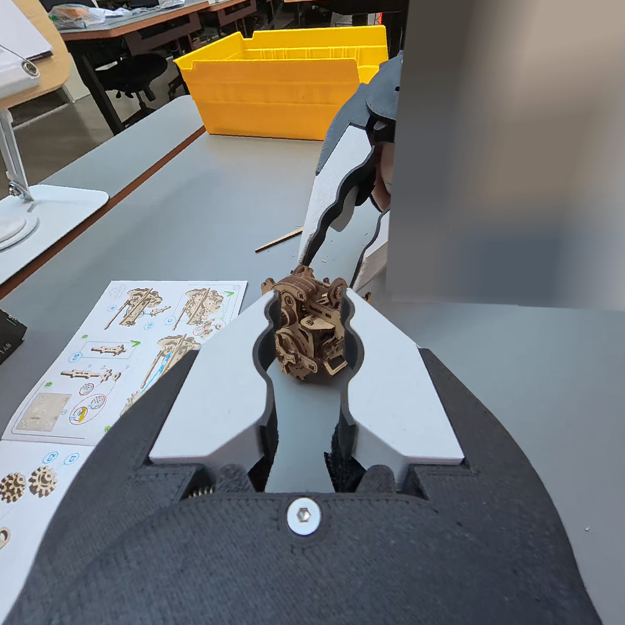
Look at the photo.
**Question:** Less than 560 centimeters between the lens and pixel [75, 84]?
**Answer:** yes

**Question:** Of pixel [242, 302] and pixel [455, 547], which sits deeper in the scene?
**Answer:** pixel [242, 302]

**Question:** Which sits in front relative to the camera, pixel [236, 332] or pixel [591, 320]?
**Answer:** pixel [236, 332]

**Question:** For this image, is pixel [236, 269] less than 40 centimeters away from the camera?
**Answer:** yes

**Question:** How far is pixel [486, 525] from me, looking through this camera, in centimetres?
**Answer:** about 5 centimeters

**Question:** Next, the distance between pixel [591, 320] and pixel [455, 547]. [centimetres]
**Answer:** about 26 centimeters

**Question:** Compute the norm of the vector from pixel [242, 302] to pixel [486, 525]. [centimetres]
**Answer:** about 23 centimeters

